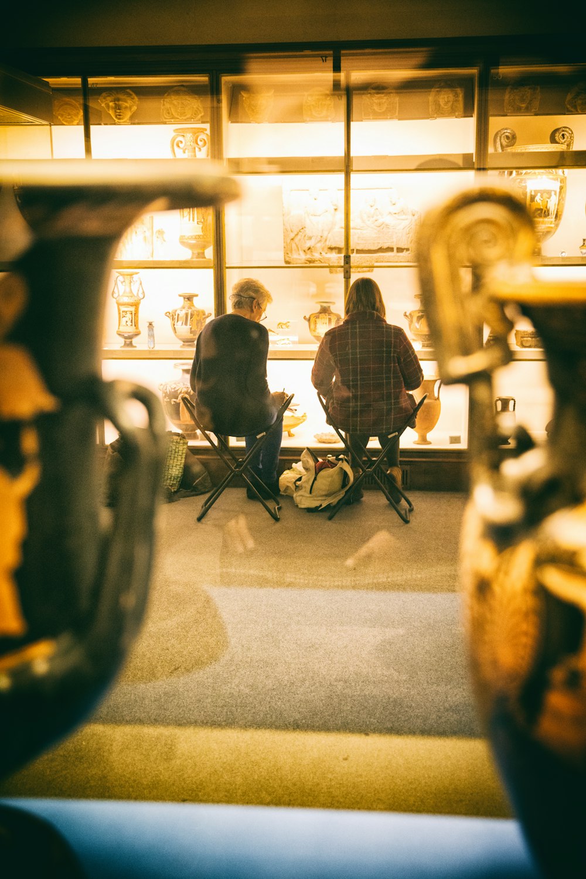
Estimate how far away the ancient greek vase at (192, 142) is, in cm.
440.6
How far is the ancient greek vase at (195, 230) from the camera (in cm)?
441.0
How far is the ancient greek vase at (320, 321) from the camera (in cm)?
444.1
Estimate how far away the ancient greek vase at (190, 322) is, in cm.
441.0
